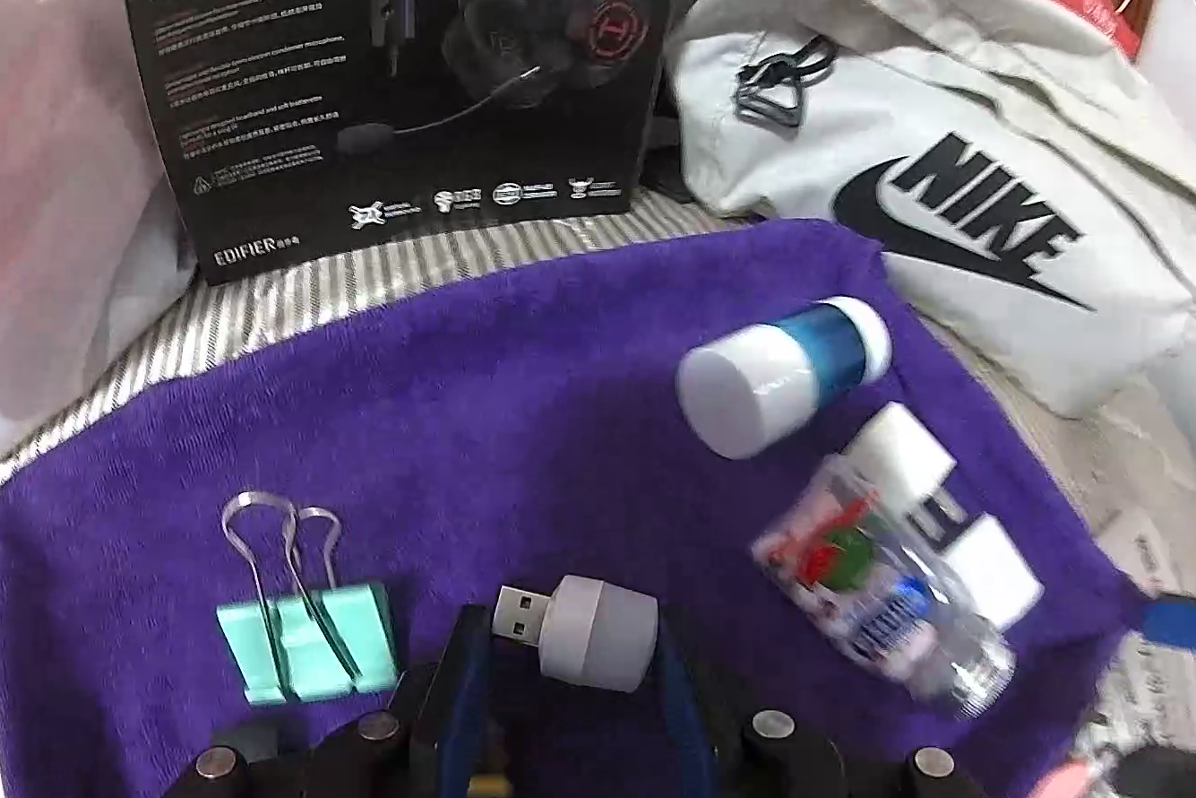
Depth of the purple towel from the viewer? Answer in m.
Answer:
Depth: 0.166 metres.
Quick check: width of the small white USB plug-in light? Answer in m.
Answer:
That'd be about 0.022 metres.
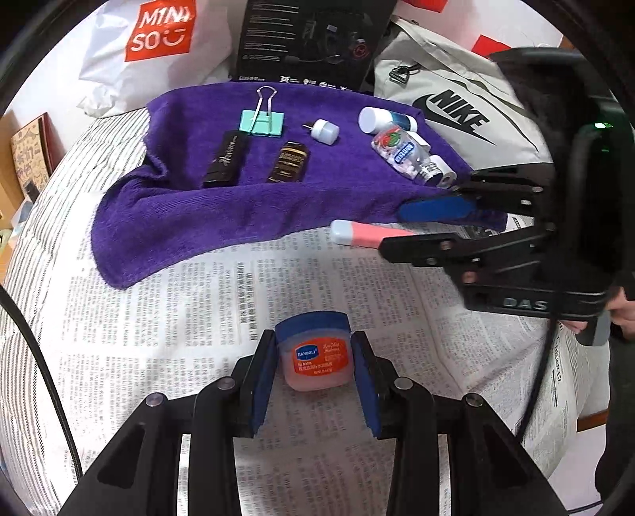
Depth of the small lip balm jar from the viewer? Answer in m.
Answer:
Depth: 0.104 metres.
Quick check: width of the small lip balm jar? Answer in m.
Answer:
That'd be about 0.033 metres.
